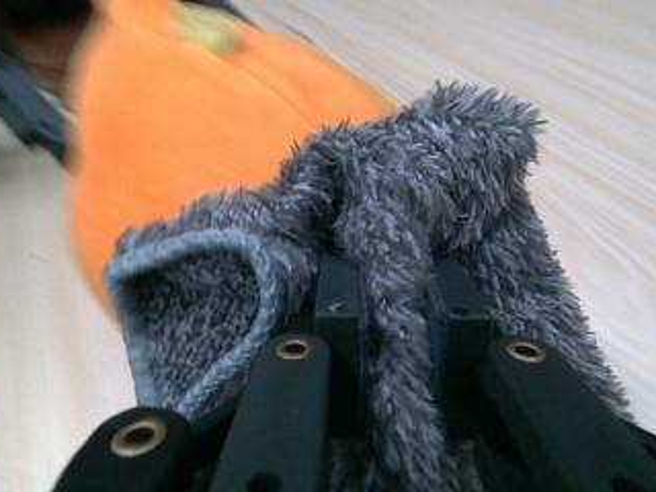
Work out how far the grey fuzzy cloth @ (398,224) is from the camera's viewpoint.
Roughly 8.5 cm from the viewpoint.
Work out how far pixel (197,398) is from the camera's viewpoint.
Roughly 8.7 cm from the viewpoint.
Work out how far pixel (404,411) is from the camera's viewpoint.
Roughly 7.2 cm from the viewpoint.
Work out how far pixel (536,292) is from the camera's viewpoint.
Roughly 9.6 cm from the viewpoint.
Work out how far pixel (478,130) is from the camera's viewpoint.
Roughly 9.0 cm from the viewpoint.
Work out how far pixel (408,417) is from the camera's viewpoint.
Roughly 7.2 cm from the viewpoint.
